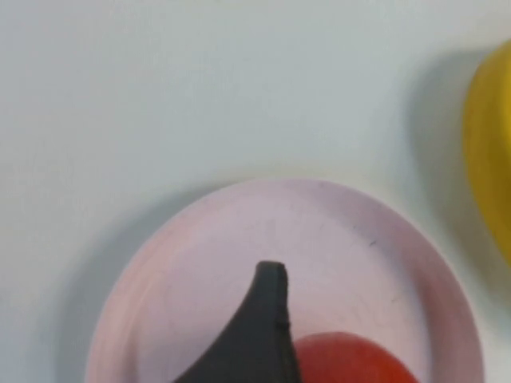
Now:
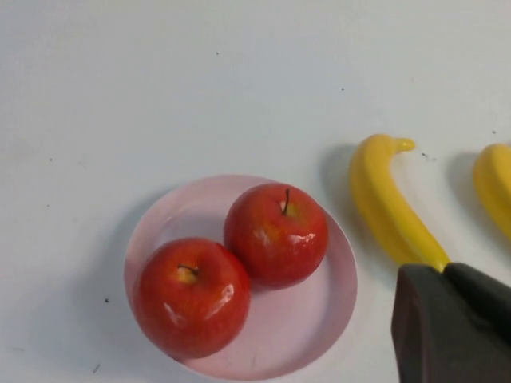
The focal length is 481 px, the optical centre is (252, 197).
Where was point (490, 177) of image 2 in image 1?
out of view
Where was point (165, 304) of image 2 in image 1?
out of view
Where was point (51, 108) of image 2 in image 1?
out of view
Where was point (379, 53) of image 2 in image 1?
out of view
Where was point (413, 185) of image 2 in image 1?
out of view
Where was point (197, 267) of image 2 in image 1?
out of view
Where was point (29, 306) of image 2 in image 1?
out of view
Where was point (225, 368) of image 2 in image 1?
out of view
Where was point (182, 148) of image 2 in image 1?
[158, 116]
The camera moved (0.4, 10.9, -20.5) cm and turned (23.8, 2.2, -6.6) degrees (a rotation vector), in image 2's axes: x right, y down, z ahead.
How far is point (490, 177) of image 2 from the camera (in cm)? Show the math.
In image 1: out of view, so can't triangulate
Depth by eye ≈ 45.5 cm
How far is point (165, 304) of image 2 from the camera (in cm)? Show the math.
In image 1: out of view, so can't triangulate
Depth by eye ≈ 29.7 cm
